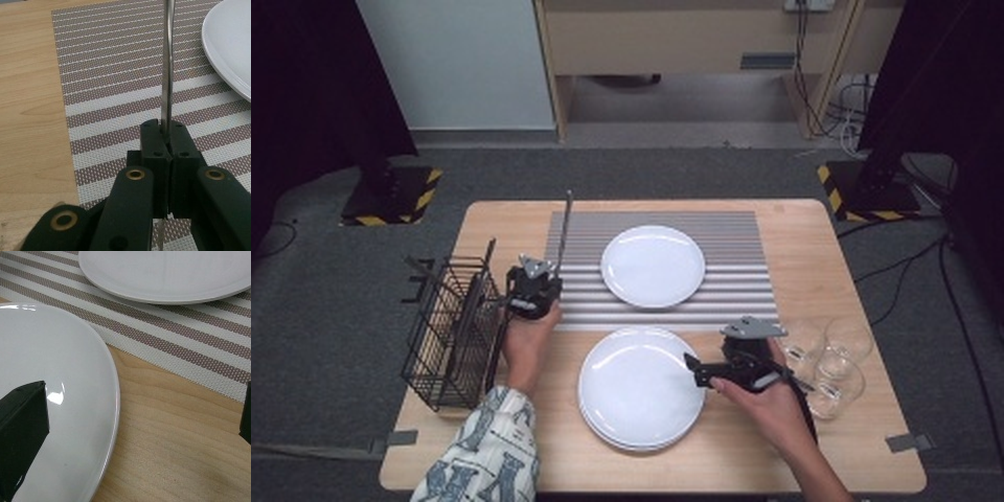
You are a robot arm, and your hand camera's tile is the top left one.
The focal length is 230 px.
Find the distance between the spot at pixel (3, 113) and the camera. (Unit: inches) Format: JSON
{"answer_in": 7.1}

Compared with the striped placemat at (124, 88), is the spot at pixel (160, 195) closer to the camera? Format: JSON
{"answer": true}

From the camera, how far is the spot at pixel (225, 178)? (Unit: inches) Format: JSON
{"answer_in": 2.7}

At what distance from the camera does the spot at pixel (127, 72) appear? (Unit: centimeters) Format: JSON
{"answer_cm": 20.0}

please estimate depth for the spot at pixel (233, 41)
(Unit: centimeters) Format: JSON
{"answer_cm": 21.0}

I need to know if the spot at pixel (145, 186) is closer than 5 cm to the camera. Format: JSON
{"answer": false}

